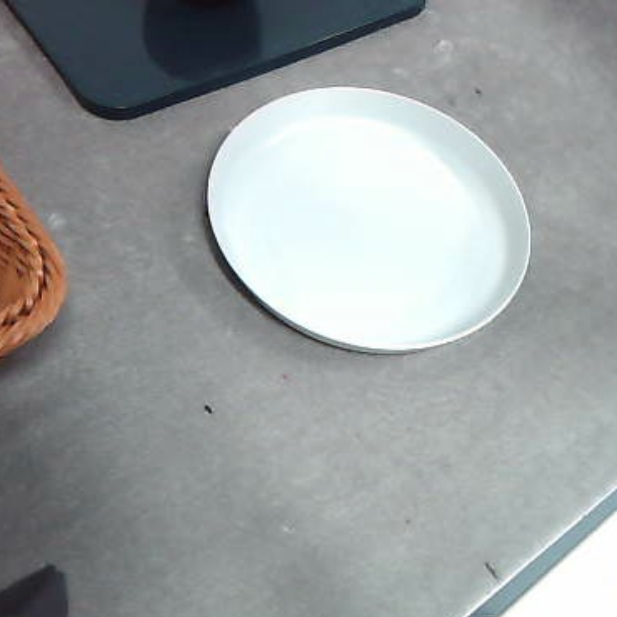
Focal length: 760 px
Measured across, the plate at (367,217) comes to 19 cm.
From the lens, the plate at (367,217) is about 44 cm away.
